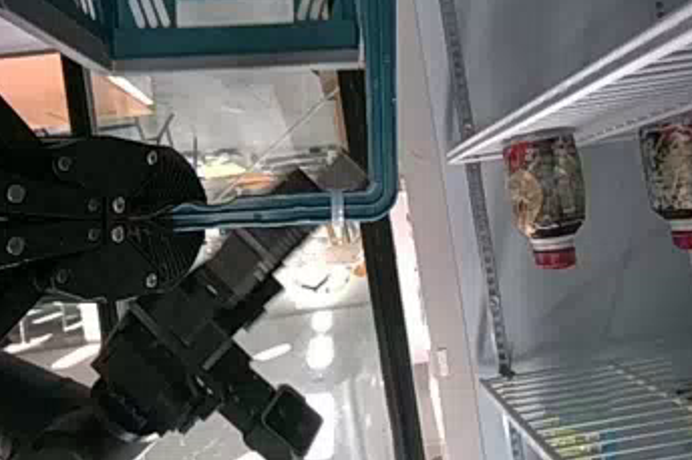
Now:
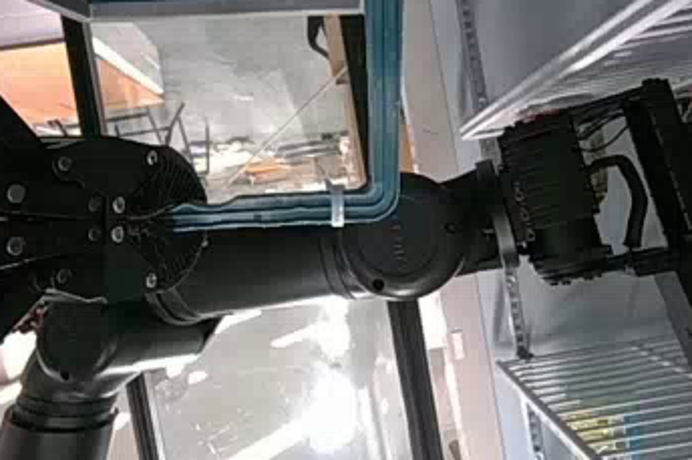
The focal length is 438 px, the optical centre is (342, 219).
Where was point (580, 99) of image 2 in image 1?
[561, 131]
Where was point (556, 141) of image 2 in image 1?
moved
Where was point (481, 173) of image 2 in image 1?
moved
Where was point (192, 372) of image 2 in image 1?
hidden
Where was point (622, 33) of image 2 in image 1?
[602, 80]
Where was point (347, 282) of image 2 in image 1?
moved
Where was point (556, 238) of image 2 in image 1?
moved
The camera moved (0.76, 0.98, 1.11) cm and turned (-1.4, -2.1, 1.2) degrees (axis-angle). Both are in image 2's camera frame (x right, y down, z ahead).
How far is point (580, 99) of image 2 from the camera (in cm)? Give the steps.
In image 1: (561, 131)
Lens distortion: small
Without the rotation = (561, 131) rotated by (1.4, 2.1, -1.2) degrees = (581, 113)
Shift in y = 113 - 99 = 14 px
Pixels from centre = 113 - 219 = -106 px
Depth = (focal length * move down - pixels from centre * move ahead) / shift = (438 * 0.98 - (-106) * 1.11) / 14 = (429.24 - (-117.66)) / 14 = 546.9 / 14 = 39.1 cm
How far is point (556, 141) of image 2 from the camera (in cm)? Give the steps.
In image 1: it moved, so can't triangulate
Estimated depth ≈ 25.0 cm
